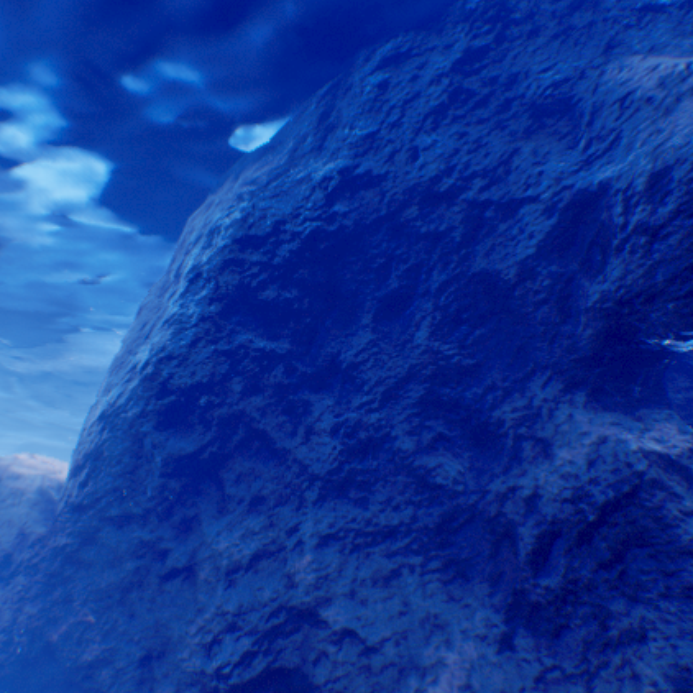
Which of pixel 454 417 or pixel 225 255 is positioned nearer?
pixel 454 417

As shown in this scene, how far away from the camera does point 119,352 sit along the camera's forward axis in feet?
26.2

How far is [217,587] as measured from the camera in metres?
6.25

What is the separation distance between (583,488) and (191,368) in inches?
186

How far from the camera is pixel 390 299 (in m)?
6.84

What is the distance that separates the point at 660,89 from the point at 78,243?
9.85 metres

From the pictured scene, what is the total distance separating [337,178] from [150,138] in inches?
134

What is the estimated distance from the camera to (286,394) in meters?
6.87

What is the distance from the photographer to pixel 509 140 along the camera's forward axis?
6394 millimetres

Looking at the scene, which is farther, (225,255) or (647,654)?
(225,255)

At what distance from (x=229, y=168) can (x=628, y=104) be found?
5856mm

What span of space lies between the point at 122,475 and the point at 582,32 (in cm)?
806

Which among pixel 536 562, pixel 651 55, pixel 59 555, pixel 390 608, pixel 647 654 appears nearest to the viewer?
pixel 647 654

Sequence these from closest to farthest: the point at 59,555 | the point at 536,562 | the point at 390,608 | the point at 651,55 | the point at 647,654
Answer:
the point at 647,654 → the point at 536,562 → the point at 390,608 → the point at 651,55 → the point at 59,555

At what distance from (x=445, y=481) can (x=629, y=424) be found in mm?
1866

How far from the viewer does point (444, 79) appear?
22.0 feet

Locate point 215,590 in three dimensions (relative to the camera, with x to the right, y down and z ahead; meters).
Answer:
(-1.61, 2.97, 6.25)

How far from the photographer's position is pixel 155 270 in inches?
452

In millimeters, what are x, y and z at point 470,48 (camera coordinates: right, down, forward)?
(1485, -3676, 6693)

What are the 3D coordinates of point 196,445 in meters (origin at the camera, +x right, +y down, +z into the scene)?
(-2.07, 1.35, 6.97)

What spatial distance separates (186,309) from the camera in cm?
705

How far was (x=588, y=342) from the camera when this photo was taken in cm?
549

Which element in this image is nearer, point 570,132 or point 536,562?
point 536,562
